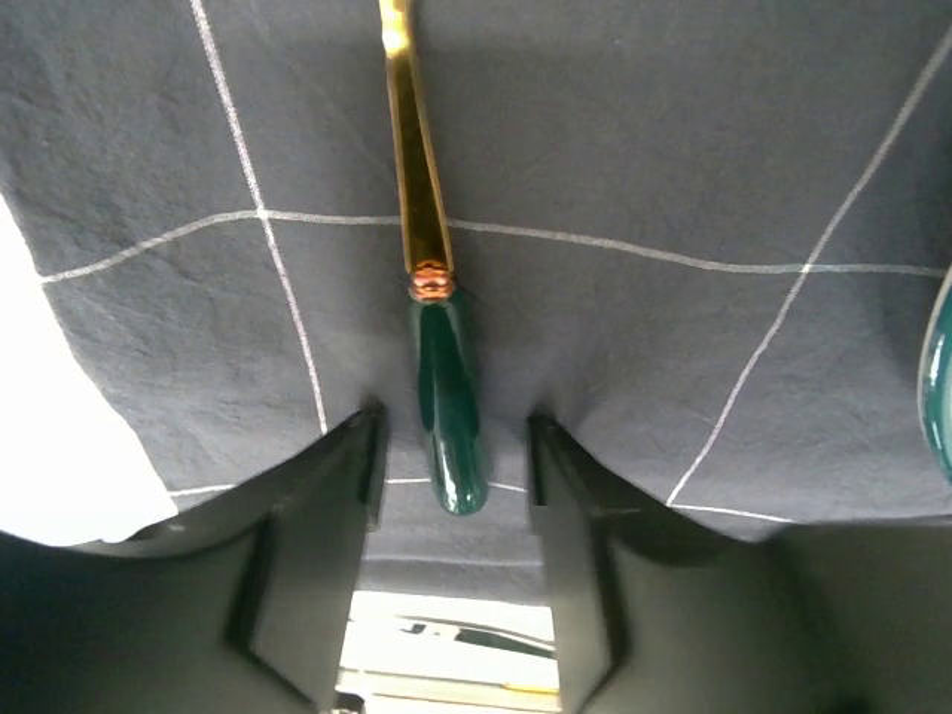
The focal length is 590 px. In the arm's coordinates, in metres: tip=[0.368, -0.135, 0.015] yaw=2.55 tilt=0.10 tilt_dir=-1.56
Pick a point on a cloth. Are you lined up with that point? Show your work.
Cloth: at (699, 189)
Going straight down, the gripper lands at: (452, 427)
Gap right in the picture ≈ 0.043 m
Gap up in the picture ≈ 0.071 m
Picture right, in the arm's axes = (cos(yaw), sin(yaw)) = (cos(2.55), sin(2.55)) = (-0.830, 0.558)
Picture up, in the arm's axes = (-sin(yaw), cos(yaw)) = (-0.558, -0.830)
Move = gap right × picture right + gap up × picture up = 0.043 × (-0.830, 0.558) + 0.071 × (-0.558, -0.830) = (-0.075, -0.035) m
Goal = tip + move = (0.368, -0.135) + (-0.075, -0.035) = (0.293, -0.170) m
Length of the move = √((-0.075)² + (-0.035)²) = 0.083 m
Lined up (within 0.02 m)? 0.083 ≥ 0.02, so no
